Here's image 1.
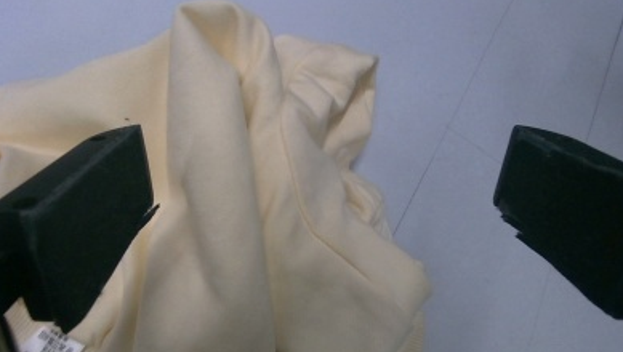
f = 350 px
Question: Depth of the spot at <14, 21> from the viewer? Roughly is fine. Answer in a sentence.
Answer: The spot at <14, 21> lies at roughly 7 in from the camera.

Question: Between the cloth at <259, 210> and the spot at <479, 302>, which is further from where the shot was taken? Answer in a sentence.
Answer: Of the spot at <479, 302> and the cloth at <259, 210>, the one farther from the camera is the spot at <479, 302>.

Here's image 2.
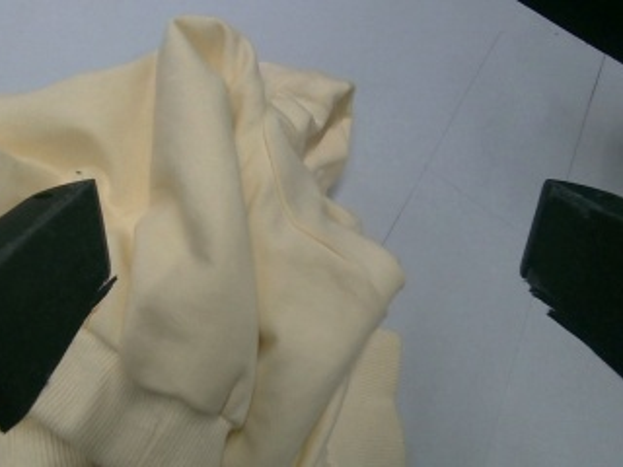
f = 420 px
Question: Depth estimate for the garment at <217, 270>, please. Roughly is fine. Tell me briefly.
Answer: The garment at <217, 270> sits 5 in from the camera.

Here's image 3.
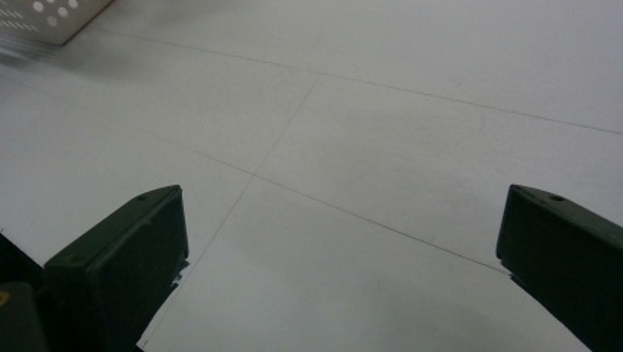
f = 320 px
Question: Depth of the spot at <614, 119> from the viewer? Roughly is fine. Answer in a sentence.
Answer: The range from the camera to the spot at <614, 119> is 7 in.

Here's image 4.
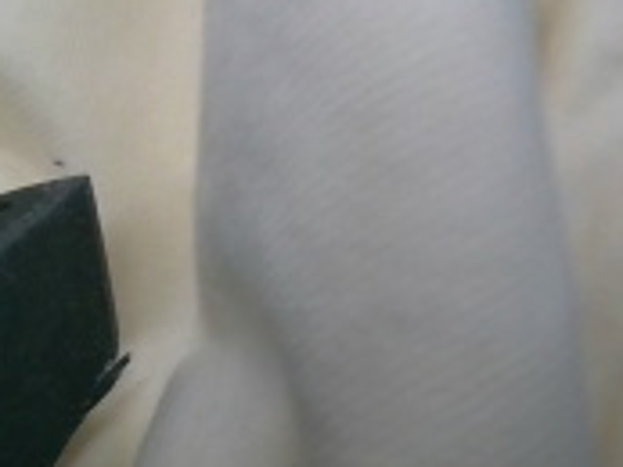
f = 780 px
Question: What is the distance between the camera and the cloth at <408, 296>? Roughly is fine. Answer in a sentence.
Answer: In camera coordinates, the cloth at <408, 296> has a depth of 2 in.

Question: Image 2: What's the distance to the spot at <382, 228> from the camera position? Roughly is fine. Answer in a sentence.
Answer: The range from the camera to the spot at <382, 228> is 10 in.

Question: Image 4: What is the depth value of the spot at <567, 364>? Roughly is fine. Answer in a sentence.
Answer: The spot at <567, 364> appears at a camera distance of 2 in.

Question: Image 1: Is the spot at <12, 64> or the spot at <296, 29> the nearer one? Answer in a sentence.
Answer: Comparing how far the spot at <12, 64> and the spot at <296, 29> are from the camera, the nearer is the spot at <12, 64>.

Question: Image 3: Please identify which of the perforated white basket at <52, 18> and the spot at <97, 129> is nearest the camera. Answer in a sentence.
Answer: Between the perforated white basket at <52, 18> and the spot at <97, 129>, the one more in the foreground is the spot at <97, 129>.

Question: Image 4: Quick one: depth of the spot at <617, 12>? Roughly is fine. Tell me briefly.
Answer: The depth of the spot at <617, 12> is 3 in.

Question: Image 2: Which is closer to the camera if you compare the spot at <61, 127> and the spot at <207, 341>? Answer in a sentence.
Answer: Comparing how far the spot at <61, 127> and the spot at <207, 341> are from the camera, the nearer is the spot at <207, 341>.

